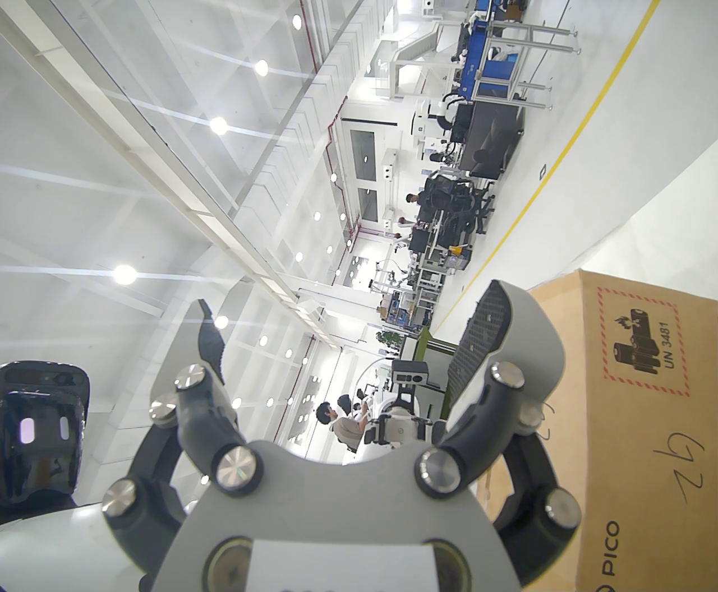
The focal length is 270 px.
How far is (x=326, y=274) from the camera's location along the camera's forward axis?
714.2 centimetres

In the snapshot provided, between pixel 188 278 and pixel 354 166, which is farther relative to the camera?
pixel 354 166

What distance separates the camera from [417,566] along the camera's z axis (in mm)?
42

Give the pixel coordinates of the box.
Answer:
(645, 403)

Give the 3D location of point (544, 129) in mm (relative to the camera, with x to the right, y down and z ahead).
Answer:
(2135, -1719, 2713)

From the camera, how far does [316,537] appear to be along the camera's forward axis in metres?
0.05

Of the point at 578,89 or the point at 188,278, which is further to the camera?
the point at 188,278

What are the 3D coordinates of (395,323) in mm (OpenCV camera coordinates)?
(1087, 839, 6307)

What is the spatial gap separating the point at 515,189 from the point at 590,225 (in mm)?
2001

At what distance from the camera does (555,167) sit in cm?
227.7

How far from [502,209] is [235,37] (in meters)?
4.28

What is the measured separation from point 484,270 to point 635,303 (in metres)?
3.96

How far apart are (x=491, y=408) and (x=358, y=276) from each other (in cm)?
687.5

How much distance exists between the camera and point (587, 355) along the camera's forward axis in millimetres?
214

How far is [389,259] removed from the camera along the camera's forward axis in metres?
6.64

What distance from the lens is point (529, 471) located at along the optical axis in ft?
0.23

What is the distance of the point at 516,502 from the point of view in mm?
67

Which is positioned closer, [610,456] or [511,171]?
[610,456]
